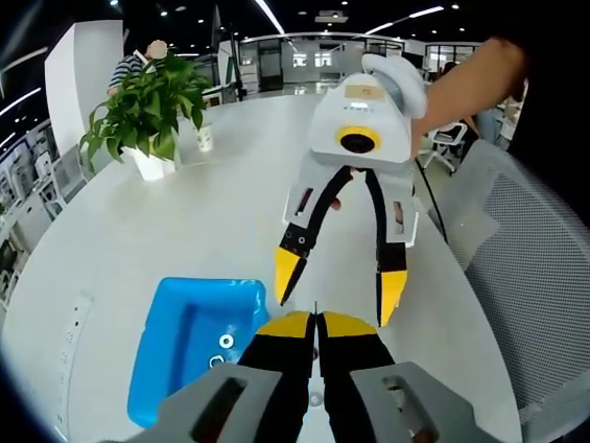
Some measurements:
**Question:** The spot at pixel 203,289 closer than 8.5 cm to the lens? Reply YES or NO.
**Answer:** NO

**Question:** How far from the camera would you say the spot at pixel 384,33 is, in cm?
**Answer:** The camera sees the spot at pixel 384,33 at a depth of 384.7 cm.

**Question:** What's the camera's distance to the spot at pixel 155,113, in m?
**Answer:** The spot at pixel 155,113 is at a depth of 0.338 m.

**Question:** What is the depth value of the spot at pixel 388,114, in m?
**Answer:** From the lens, the spot at pixel 388,114 is about 0.111 m away.

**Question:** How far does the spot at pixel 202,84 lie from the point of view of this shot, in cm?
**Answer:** The spot at pixel 202,84 is at a depth of 44.3 cm.

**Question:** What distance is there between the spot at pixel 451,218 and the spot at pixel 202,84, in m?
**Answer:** The estimated distance from the spot at pixel 202,84 to the spot at pixel 451,218 is 0.618 m.

